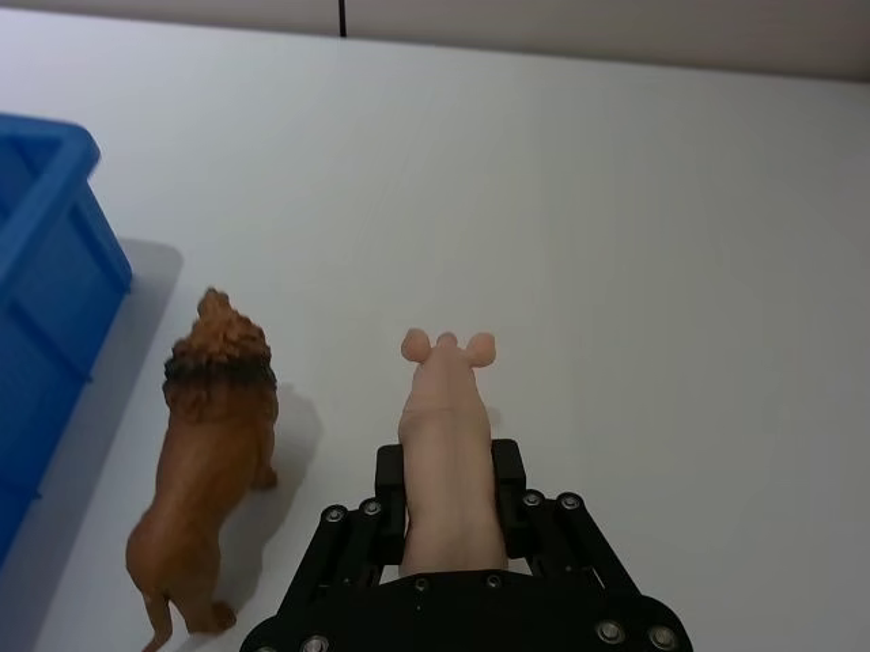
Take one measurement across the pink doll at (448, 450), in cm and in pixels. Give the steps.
Actual size ≈ 2.5 cm
Edges: (404, 451), (490, 450)
Size in the image = √((490 - 404)² + (451 - 450)²) = 86 px
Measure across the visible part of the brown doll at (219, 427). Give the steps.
Actual size ≈ 8.6 cm
Edges: (180, 613), (243, 315)
Size in the image = √((243 - 180)² + (613 - 315)²) = 305 px
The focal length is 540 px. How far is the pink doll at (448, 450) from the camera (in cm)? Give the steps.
Distance = focal length × actual size / size in the image = 540 × 2.5 / 86 = 15.7 cm
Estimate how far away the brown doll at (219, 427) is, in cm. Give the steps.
Distance = focal length × actual size / size in the image = 540 × 8.6 / 305 = 15.2 cm
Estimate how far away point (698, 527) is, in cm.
20.3
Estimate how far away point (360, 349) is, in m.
0.238
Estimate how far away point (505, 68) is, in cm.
37.6
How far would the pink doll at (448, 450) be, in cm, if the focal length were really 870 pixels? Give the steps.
Distance = focal length × actual size / size in the image = 870 × 2.5 / 86 = 25.3 cm
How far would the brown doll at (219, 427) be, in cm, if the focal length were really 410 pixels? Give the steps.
Distance = focal length × actual size / size in the image = 410 × 8.6 / 305 = 11.6 cm
